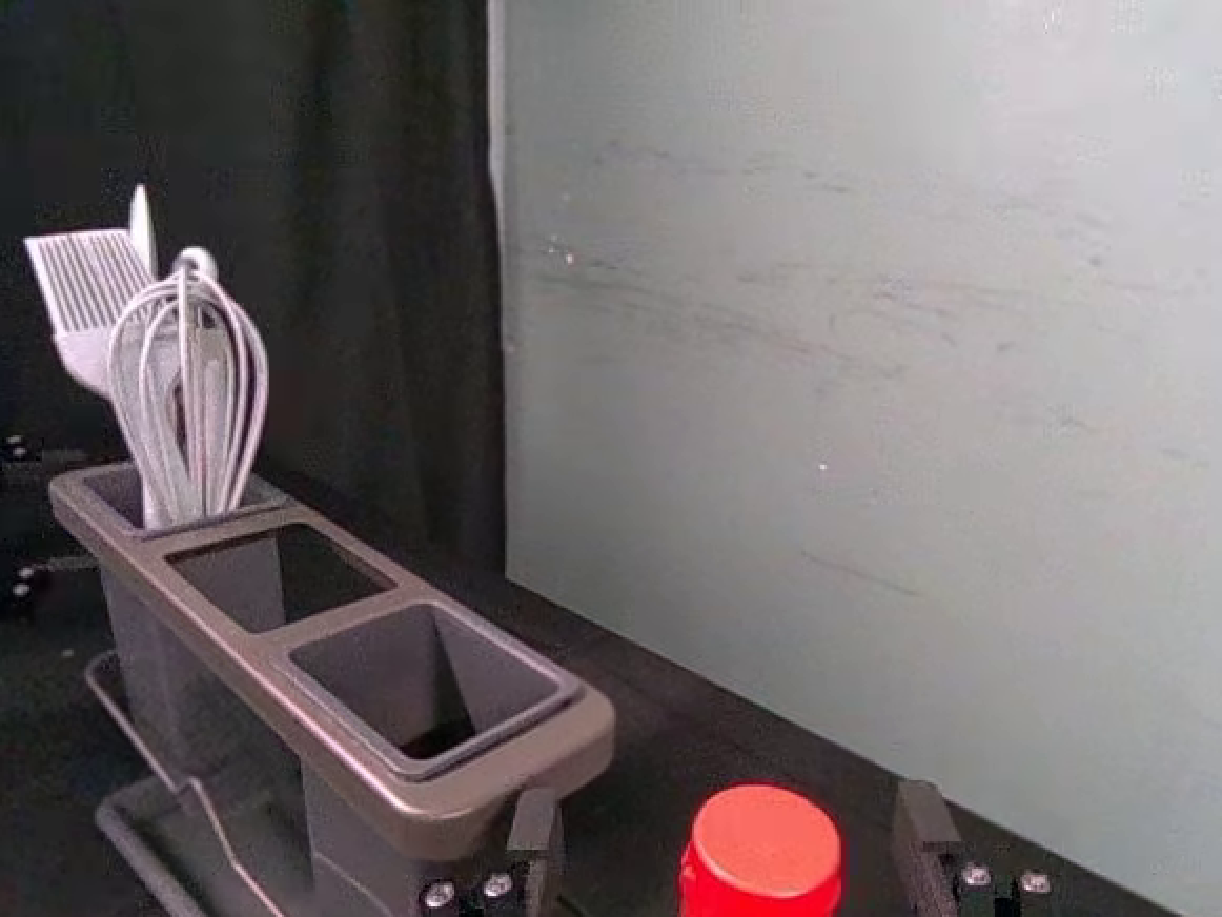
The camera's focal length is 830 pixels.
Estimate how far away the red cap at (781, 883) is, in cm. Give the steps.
Actual span ≈ 3.0 cm
Opposite edges: (680, 883), (842, 883)
Span in the image = 842 - 680 = 162 px
Depth = focal length × actual span / span in the image = 830 × 3.0 / 162 = 15.4 cm
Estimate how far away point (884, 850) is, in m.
0.39
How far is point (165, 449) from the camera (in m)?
0.27
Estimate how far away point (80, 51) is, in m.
0.67
